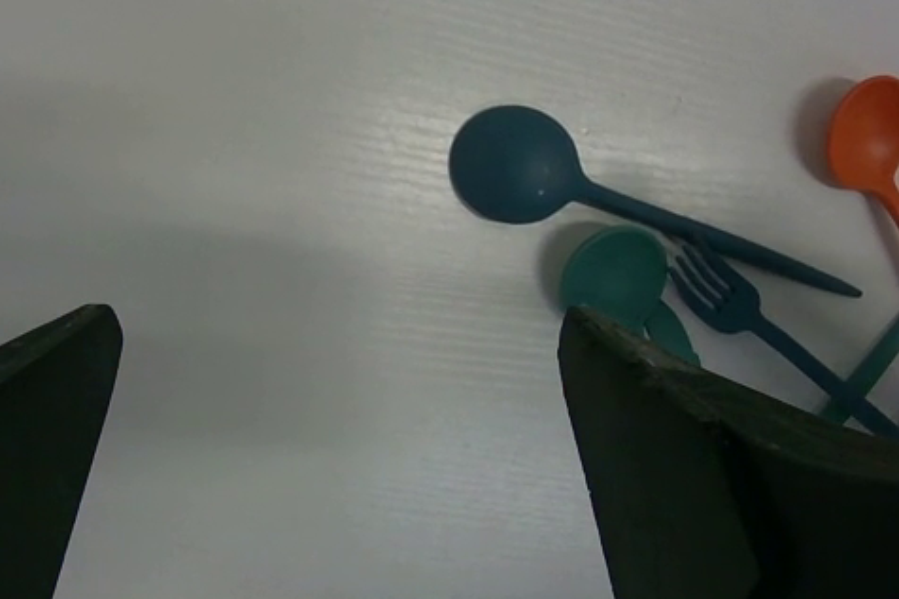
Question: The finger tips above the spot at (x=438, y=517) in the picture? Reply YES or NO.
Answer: YES

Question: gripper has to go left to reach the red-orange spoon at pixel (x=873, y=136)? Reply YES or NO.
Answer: NO

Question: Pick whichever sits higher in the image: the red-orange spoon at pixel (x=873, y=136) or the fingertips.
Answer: the red-orange spoon at pixel (x=873, y=136)

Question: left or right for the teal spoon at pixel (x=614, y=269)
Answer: right

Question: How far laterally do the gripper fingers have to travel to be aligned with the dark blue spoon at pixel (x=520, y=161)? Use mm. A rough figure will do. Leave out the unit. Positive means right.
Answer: +60

